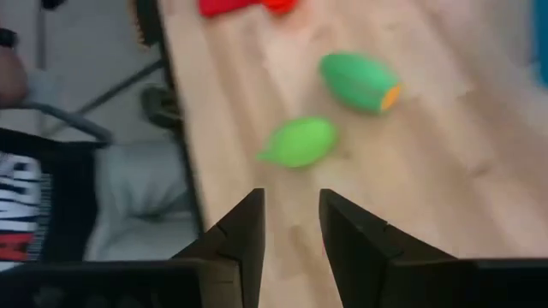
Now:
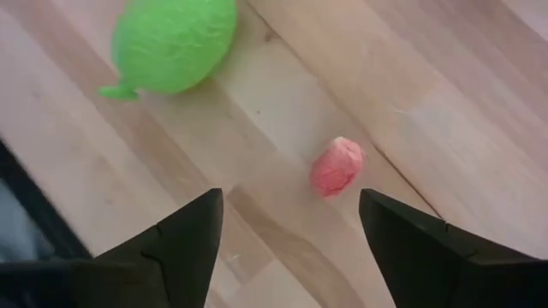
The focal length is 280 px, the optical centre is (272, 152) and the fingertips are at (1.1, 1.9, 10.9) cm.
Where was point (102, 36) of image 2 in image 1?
[266, 129]
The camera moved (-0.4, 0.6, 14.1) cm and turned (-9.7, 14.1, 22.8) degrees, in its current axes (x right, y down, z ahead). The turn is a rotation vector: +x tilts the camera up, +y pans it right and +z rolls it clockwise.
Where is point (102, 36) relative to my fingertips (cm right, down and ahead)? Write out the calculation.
Match in image 1: (266, 129)
Lens distortion: too large to triangulate
Depth ≈ 18.4 cm
Right of the camera = (x - centre x) × depth / focal length = (102 - 272) × 18.4 / 280 = -11.2 cm
Down from the camera = (y - centre y) × depth / focal length = (36 - 152) × 18.4 / 280 = -7.6 cm
From the fingertips = (right, down, depth) - fingertips = (-11.2, -7.6, 18.4) - (1.1, 1.9, 10.9) = (-12.3, -9.5, 7.5) cm
Is that point where the fingertips would close? no
